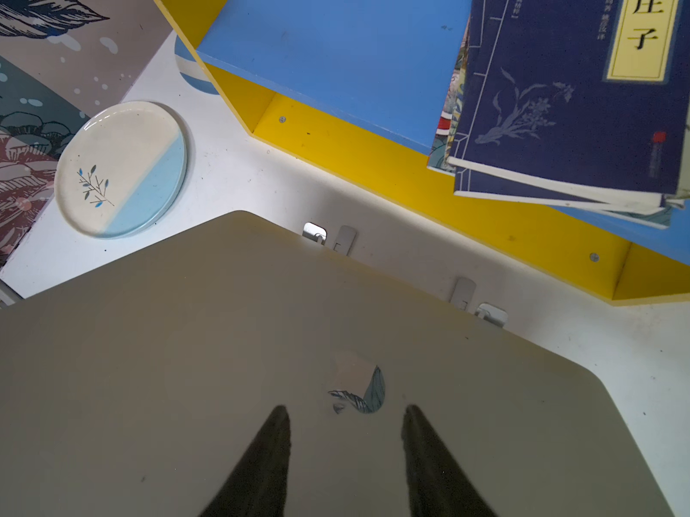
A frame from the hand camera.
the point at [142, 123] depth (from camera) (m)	0.446
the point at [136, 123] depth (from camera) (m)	0.448
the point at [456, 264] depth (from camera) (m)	0.359
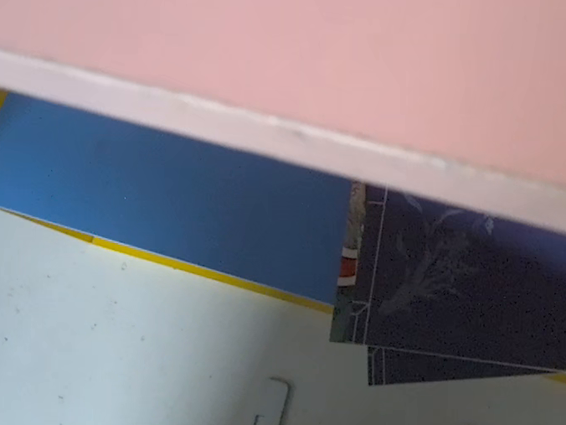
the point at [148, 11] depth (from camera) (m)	0.066
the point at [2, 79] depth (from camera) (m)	0.074
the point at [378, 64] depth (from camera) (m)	0.056
